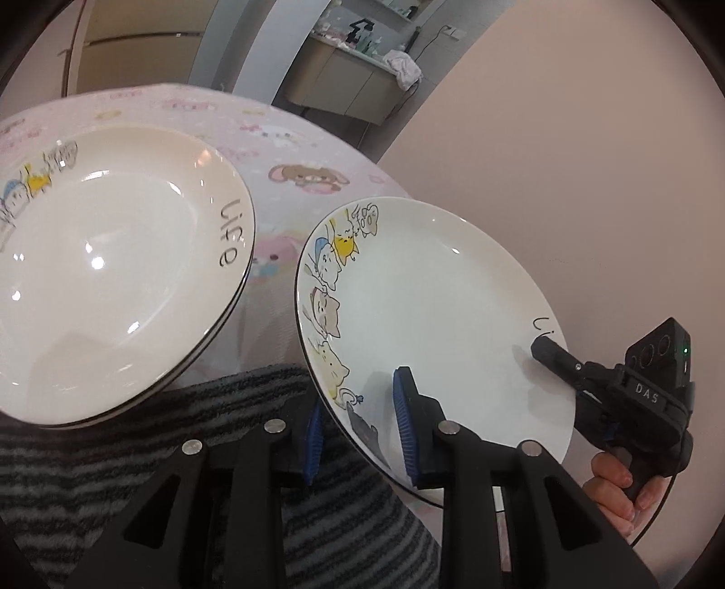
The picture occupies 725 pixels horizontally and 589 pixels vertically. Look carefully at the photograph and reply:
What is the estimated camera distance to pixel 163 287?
12.1 centimetres

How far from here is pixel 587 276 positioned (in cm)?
31.4

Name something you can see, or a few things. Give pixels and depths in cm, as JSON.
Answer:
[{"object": "pink wall", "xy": [567, 159], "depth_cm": 28.6}, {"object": "round pink table", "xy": [290, 150], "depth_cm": 27.8}]

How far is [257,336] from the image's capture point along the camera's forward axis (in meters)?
0.148

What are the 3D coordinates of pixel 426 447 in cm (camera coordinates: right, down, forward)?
(1.9, 4.2, 7.1)

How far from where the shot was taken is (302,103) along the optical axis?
1.209 meters

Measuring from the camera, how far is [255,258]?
17.5 centimetres

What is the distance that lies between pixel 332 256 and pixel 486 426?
0.138 metres

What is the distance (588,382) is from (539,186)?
323mm

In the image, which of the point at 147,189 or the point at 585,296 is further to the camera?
the point at 585,296

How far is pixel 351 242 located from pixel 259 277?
63 mm

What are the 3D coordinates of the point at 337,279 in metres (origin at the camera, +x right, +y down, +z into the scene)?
(-0.013, -0.012, 0.148)

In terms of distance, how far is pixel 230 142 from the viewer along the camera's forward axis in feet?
0.763

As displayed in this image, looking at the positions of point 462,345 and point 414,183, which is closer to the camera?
point 462,345

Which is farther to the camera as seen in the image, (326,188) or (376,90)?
(376,90)

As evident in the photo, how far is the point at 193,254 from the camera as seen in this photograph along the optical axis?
137 millimetres

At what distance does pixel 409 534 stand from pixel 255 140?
0.357m

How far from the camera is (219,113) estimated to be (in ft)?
0.837
